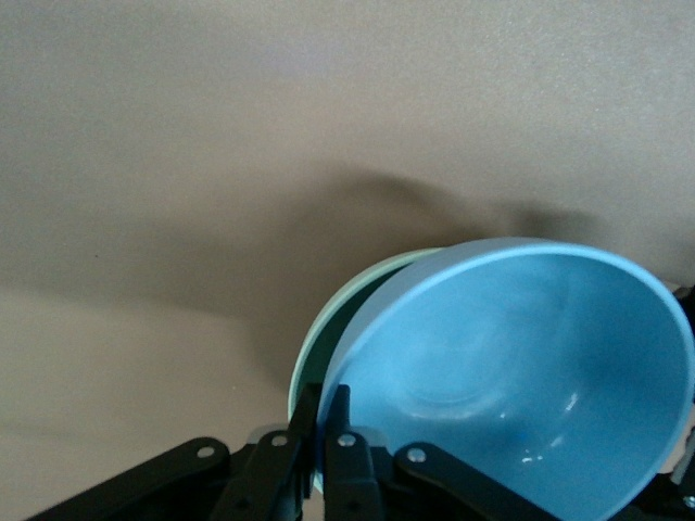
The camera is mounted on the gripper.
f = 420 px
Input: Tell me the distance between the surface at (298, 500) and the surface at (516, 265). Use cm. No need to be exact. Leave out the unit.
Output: 12
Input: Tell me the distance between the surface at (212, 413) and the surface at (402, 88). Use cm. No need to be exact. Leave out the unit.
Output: 22
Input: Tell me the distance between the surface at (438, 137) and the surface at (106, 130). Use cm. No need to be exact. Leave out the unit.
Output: 15
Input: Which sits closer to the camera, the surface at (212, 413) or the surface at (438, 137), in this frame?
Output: surface at (438, 137)
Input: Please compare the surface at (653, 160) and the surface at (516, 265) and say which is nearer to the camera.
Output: surface at (516, 265)
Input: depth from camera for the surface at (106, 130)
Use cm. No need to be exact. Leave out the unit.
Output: 18
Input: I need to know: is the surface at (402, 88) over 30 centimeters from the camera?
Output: No
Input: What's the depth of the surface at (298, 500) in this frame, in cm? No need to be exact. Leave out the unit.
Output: 12
